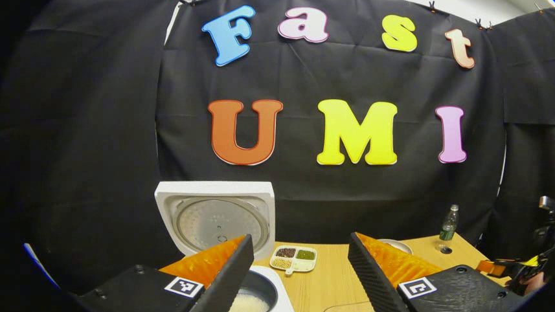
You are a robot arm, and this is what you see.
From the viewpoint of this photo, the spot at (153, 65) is 27.7 in away.
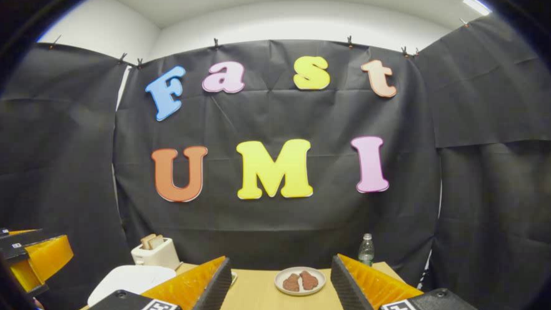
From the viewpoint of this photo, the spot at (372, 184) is 36.1 in away.
